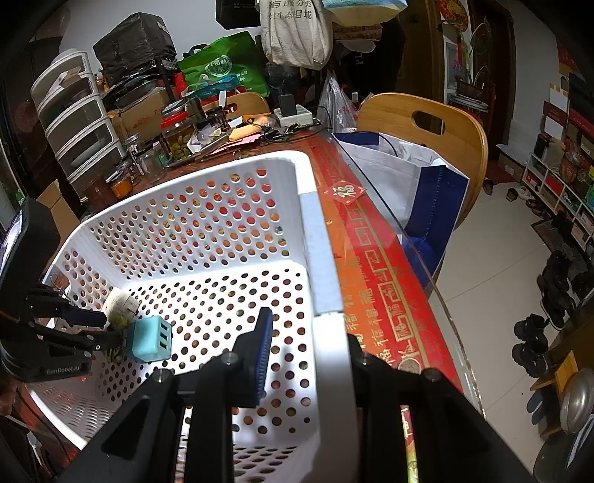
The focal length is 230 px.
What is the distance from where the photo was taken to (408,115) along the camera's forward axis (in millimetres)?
451

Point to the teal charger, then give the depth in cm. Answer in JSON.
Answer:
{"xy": [150, 340], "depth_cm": 16.5}

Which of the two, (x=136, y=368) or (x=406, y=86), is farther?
(x=406, y=86)

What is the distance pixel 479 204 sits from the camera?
1.35 m

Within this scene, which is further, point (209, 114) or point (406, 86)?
point (406, 86)

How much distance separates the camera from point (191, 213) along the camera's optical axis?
0.19m

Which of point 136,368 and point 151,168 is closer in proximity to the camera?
point 136,368

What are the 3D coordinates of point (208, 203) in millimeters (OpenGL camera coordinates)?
(-77, 45, -191)

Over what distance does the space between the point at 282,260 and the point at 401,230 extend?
160 millimetres

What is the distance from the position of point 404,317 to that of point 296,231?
13.2cm

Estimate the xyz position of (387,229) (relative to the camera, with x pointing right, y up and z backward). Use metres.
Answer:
(0.119, 0.031, -0.275)

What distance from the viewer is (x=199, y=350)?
0.588ft

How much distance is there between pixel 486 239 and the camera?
113.7cm

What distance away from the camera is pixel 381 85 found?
2.352ft

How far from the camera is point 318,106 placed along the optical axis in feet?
2.32

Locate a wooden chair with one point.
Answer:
(427, 126)

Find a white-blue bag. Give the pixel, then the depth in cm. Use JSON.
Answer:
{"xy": [420, 175], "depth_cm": 38.8}

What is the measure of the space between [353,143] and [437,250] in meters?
0.35

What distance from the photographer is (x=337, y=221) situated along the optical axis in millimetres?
298

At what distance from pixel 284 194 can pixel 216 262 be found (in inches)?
4.13

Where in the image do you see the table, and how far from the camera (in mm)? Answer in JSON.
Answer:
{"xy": [375, 260], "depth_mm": 247}

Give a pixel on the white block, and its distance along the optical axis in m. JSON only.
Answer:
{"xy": [118, 300], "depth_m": 0.206}
